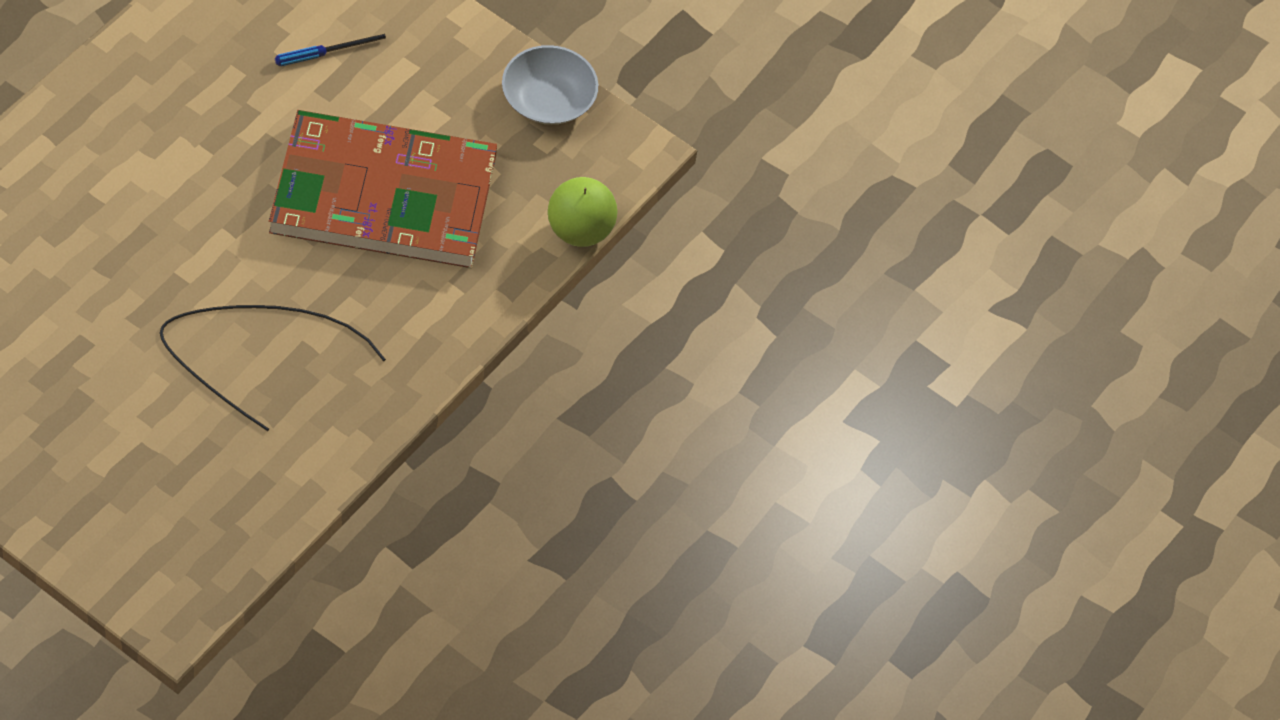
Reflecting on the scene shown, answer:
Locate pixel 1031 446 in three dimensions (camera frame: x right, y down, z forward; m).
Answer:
(0.557, 0.123, 4.536)

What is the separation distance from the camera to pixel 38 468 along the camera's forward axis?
3427 mm

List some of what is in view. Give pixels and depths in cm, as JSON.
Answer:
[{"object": "screwdriver", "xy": [319, 51], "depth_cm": 373.8}]

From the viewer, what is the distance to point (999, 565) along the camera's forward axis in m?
4.43

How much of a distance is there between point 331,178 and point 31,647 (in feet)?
3.15

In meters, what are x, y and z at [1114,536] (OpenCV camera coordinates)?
(0.665, 0.247, 4.469)

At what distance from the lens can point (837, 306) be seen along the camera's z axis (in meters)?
4.63

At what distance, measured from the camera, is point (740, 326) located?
15.096ft

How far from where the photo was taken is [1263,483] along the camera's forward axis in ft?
14.88

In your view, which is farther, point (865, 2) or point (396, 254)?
point (865, 2)

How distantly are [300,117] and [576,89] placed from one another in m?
0.33

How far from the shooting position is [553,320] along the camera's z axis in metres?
4.58

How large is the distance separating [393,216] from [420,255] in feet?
0.18

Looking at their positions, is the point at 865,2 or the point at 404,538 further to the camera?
the point at 865,2

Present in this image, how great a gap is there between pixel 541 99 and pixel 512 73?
0.05 meters

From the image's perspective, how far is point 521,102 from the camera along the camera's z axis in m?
3.73

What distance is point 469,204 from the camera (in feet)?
11.90

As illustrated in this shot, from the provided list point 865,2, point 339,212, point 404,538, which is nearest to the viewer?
point 339,212
